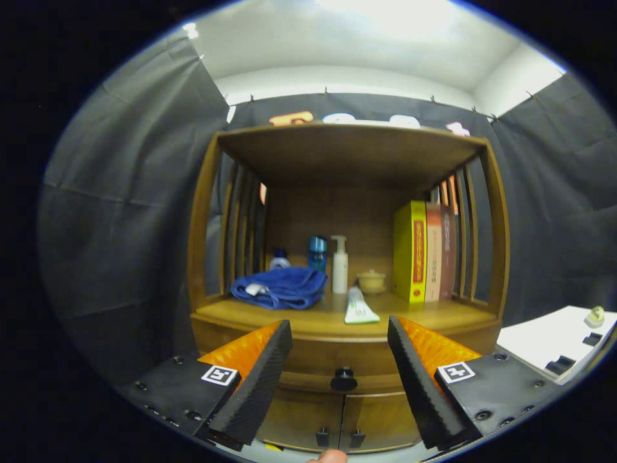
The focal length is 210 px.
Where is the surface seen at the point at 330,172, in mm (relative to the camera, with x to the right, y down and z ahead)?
(59, -192, 576)

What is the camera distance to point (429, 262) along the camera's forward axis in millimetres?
428

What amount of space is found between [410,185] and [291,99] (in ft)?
4.21

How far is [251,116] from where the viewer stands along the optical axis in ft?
4.34

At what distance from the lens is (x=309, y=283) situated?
43.6cm

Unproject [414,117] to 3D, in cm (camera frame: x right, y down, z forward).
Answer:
(66.6, -90.0, 108.6)

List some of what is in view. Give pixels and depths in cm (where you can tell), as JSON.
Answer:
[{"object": "white-and-green tube", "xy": [360, 308], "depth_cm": 36.8}, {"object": "yellow book", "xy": [411, 251], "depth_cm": 45.4}, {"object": "blue cup-like container", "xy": [317, 253], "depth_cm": 58.8}, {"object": "drawer", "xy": [335, 360], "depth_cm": 25.1}, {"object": "white table", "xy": [551, 340]}, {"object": "small cream lidded pot", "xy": [371, 281], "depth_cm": 53.2}]

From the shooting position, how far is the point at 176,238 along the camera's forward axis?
0.90 metres

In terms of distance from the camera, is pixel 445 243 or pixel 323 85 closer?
pixel 445 243

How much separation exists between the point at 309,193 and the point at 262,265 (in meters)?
0.31

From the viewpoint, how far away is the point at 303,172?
22.96 inches

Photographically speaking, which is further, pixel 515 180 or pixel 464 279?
pixel 515 180

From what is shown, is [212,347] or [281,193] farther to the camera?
[281,193]

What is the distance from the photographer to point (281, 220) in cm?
69.4

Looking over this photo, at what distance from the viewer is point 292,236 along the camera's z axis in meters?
0.68

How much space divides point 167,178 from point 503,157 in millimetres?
2057

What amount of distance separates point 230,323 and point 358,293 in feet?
1.06

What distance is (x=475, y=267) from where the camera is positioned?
0.34 m
